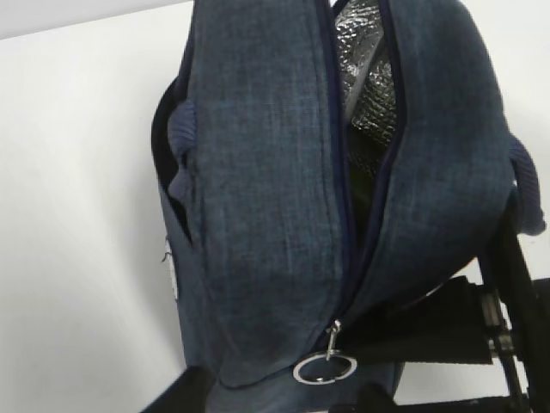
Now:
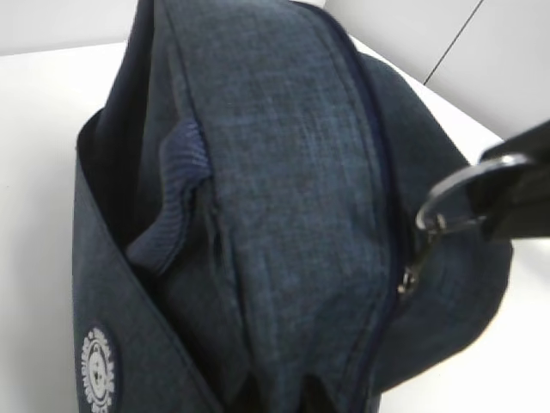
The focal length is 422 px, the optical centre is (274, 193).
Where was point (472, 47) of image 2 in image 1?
out of view
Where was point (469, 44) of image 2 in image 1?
out of view
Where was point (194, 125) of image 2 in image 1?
[192, 106]
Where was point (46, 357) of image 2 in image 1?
[163, 266]
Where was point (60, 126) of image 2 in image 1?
hidden
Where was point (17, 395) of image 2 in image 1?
[140, 289]
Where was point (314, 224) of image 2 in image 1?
[263, 192]
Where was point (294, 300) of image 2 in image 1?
[236, 248]
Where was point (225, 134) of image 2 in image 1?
[208, 114]
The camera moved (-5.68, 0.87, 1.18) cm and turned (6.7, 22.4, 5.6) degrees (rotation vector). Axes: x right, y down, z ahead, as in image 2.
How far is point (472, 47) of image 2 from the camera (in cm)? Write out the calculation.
In image 1: out of view, so can't triangulate
Depth by eye ~ 62.6 cm
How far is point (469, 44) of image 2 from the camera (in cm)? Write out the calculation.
In image 1: out of view, so can't triangulate
Depth by eye ~ 62.7 cm
